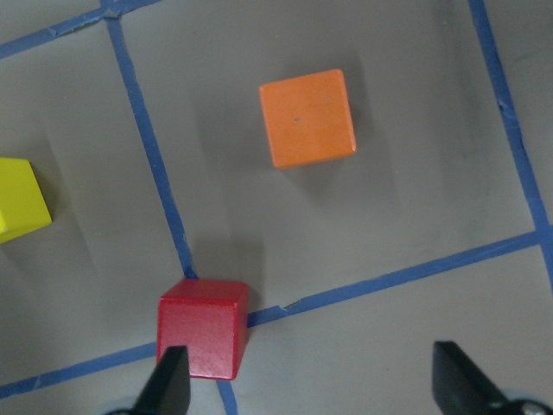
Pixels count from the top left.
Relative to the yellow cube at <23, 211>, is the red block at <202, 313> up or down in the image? Down
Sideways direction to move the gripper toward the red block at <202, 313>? Left
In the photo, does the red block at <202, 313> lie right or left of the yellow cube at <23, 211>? Right
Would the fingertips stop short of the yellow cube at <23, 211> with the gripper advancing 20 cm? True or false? False
